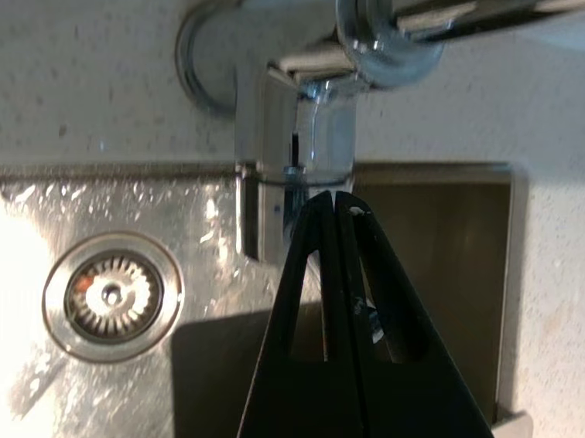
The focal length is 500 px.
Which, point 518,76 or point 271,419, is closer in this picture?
point 271,419

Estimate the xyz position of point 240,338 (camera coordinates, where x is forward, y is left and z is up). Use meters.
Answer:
(0.485, 0.050, -0.116)

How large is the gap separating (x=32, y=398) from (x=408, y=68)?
0.386 metres

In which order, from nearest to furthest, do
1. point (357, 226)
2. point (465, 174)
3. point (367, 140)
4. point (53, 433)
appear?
point (357, 226)
point (367, 140)
point (465, 174)
point (53, 433)

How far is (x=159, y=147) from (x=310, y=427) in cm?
16.0

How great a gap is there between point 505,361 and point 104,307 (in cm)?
31.8

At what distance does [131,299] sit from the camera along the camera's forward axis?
42.5cm

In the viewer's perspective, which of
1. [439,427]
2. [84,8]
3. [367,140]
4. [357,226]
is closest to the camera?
[439,427]

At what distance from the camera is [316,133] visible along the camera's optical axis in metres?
0.157

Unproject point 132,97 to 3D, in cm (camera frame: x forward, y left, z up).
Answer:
(20.0, 6.3, 4.8)

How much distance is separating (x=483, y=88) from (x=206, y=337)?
314mm

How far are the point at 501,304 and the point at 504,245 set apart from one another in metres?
0.045

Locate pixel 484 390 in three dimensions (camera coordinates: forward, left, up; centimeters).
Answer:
(38.9, -15.0, -13.4)

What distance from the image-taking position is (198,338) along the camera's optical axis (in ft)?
1.513

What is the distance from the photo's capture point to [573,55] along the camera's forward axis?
0.354m

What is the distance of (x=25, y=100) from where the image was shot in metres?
0.180

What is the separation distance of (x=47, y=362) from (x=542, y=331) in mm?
383

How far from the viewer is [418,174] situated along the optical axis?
0.306m

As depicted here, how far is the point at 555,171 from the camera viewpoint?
365 mm

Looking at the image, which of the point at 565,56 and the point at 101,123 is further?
the point at 565,56

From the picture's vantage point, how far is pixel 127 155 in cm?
20.3

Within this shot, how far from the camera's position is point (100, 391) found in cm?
41.6

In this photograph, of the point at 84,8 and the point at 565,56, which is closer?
the point at 84,8
